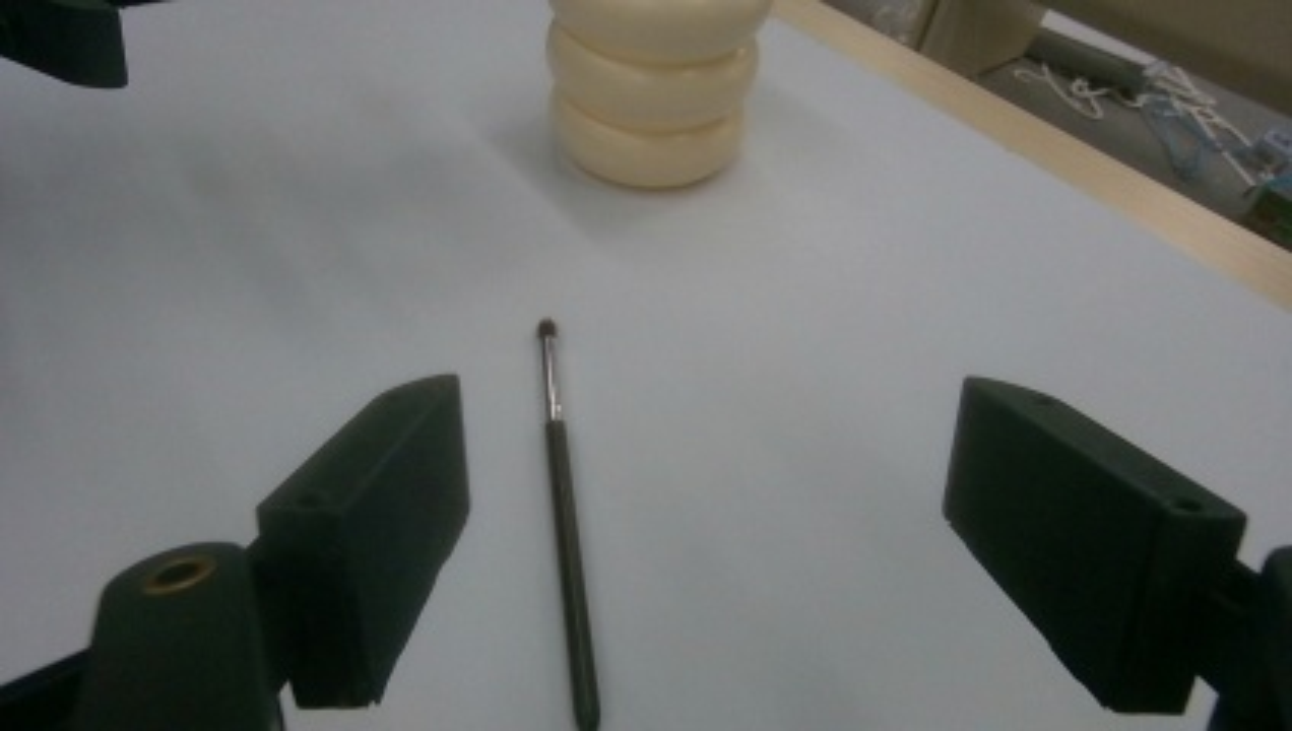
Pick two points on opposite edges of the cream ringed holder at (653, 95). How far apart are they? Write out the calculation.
True size ≈ 9.3 cm
Opposite edges: (553, 94), (748, 94)
Apparent size = 748 - 553 = 195 px
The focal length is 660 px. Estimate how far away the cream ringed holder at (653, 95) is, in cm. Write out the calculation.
Distance = focal length · true size / apparent size = 660 · 9.3 / 195 = 31.5 cm
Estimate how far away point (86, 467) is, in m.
0.217
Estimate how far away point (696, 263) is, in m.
0.302
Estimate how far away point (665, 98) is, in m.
0.290
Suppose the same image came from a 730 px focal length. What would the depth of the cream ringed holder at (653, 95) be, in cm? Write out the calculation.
Distance = focal length · true size / apparent size = 730 · 9.3 / 195 = 34.8 cm
